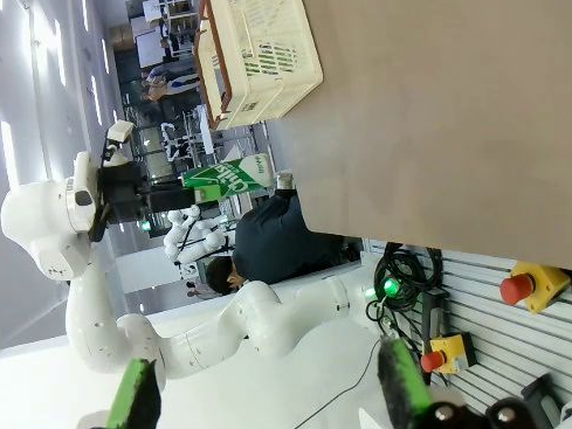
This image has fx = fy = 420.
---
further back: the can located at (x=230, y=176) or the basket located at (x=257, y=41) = the basket
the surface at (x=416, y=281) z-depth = 916 mm
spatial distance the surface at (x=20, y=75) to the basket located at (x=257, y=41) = 3874 mm
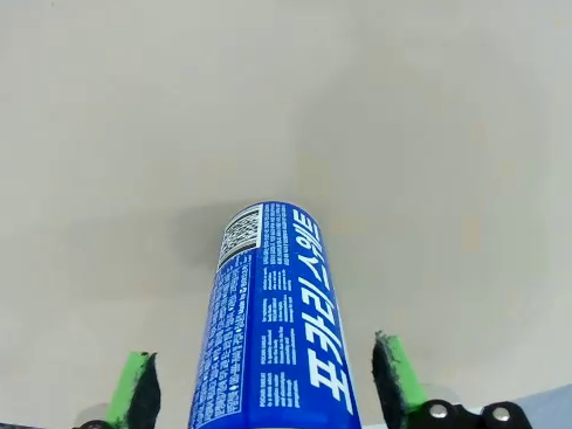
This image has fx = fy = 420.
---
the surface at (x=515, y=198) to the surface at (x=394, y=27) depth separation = 38 mm
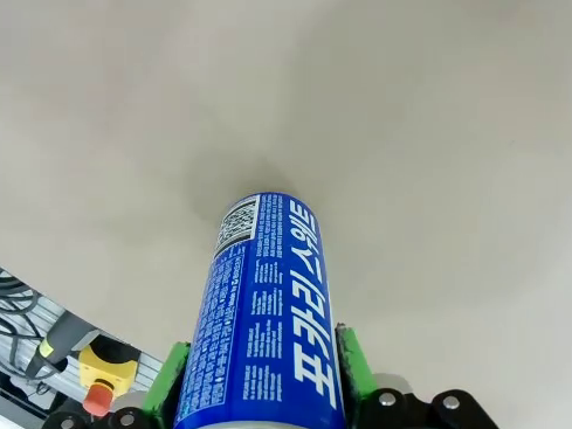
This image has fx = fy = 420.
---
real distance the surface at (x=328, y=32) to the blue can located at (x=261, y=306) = 114 mm
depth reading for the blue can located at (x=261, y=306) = 124 mm
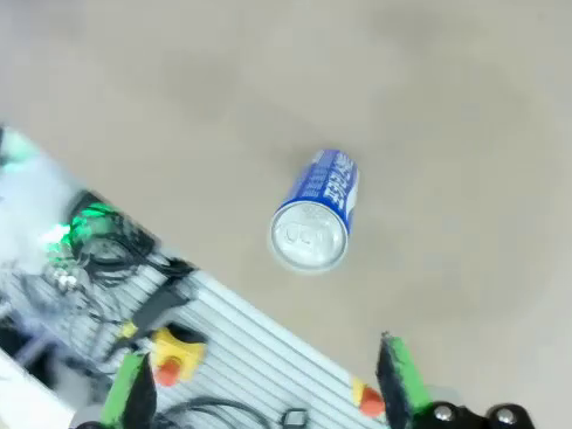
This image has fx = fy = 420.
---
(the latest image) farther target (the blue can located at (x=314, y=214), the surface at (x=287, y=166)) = the surface at (x=287, y=166)
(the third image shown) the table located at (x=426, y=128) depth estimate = 185 mm
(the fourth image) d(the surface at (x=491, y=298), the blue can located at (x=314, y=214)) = 257 mm
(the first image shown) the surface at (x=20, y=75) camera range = 3476 mm
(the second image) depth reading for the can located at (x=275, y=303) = 130 mm
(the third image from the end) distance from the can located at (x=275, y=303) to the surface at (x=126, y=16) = 138 mm
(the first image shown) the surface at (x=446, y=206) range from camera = 558 mm
